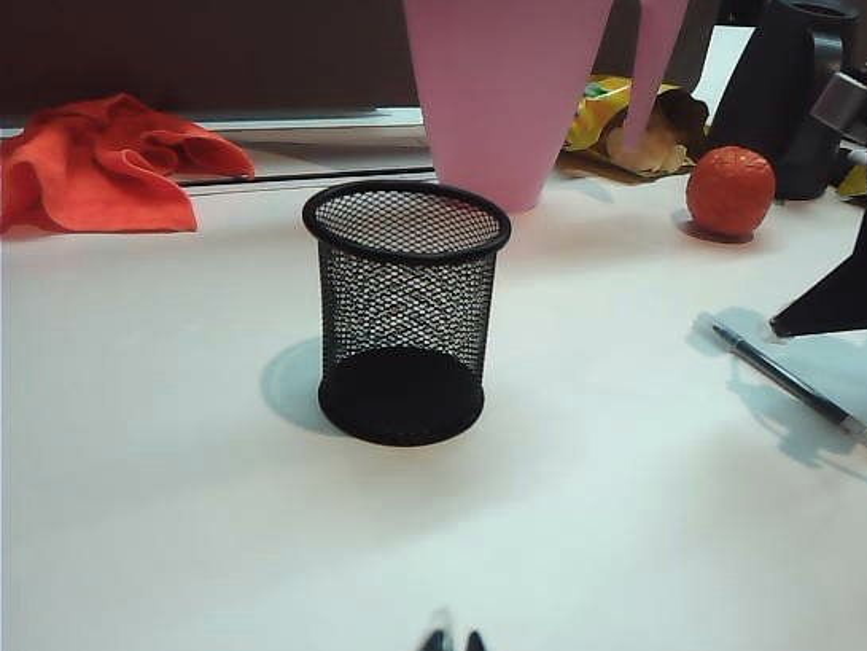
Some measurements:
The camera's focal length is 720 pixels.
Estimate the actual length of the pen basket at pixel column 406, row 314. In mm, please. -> 127 millimetres
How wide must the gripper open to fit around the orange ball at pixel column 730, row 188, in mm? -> 70 millimetres
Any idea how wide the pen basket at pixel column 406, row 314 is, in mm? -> 75 millimetres
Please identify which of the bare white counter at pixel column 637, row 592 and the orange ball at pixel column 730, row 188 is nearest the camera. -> The bare white counter
